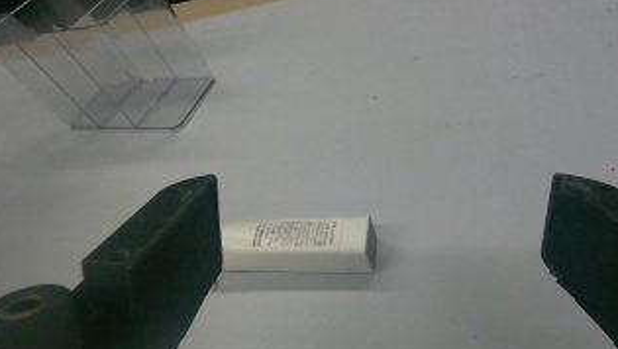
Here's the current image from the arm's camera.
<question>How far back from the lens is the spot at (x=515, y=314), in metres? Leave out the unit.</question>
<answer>0.157</answer>
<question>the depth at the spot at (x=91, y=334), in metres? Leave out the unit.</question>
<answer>0.066</answer>
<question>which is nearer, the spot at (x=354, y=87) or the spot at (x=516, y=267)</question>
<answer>spot at (x=516, y=267)</answer>
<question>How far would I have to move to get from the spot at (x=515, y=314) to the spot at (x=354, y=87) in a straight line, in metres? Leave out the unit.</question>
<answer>0.171</answer>
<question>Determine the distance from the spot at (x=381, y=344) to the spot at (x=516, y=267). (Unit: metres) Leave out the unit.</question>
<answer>0.063</answer>
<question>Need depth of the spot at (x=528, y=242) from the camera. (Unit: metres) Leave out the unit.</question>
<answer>0.172</answer>
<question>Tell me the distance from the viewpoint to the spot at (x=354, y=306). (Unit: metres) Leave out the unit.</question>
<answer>0.183</answer>
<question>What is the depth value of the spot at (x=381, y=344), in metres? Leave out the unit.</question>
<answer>0.168</answer>
